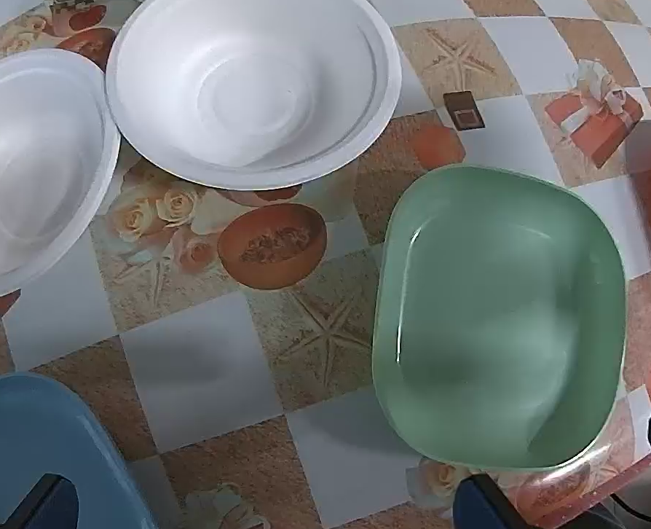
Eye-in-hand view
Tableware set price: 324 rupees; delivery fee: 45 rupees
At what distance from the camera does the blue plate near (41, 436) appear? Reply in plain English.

Roughly 7.4 inches.

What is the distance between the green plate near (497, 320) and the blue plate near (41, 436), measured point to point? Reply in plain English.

Estimated: 9.8 inches.

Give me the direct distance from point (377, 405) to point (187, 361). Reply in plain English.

4.0 inches or so.

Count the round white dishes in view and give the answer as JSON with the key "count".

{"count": 2}

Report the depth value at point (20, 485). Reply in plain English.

Maybe 7.3 inches.

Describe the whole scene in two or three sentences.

Several empty, shallow dishes sit on a table covered with a checkered cloth printed with starfish, roses and other decorations. Round white dishes are at the upper left, a green rounded rectangular one is on the right, and part of a blue one shows at the lower left. Dark gripper tips are visible along the bottom edge.

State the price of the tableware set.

324 rupees

